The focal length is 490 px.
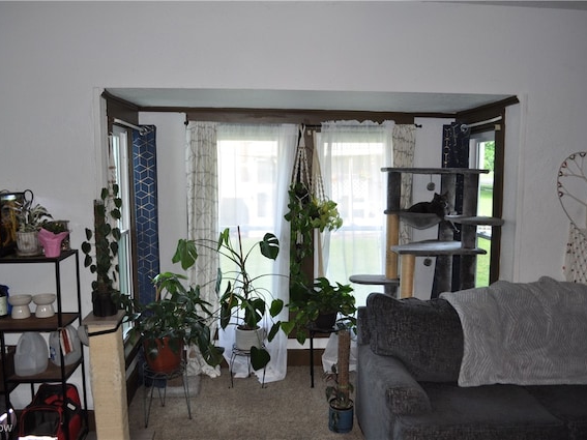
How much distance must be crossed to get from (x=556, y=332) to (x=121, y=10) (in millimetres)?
3096

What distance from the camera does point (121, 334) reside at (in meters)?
2.77

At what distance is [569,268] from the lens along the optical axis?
321cm

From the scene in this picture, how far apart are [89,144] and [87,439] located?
172 centimetres

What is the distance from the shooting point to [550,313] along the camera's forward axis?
9.28 feet

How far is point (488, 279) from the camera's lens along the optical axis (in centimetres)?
372

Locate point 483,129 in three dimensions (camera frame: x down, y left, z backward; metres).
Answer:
(-0.68, -1.44, -3.68)

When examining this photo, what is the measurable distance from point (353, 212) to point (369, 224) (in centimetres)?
16

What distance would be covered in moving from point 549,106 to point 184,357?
3.11 m

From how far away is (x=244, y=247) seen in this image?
3950mm

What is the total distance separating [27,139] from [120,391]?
154 cm

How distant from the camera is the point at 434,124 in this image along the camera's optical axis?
4.08 metres

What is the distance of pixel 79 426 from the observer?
275 centimetres

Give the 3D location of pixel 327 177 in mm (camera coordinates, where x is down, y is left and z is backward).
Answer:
(-342, -274, -3912)

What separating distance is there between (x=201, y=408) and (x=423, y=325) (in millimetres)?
1632

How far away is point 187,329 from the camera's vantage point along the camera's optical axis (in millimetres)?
3344

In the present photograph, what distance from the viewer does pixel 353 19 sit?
289 centimetres

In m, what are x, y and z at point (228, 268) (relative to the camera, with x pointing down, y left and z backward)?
(0.39, 0.53, -3.93)

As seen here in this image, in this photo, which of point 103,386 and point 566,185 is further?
point 566,185
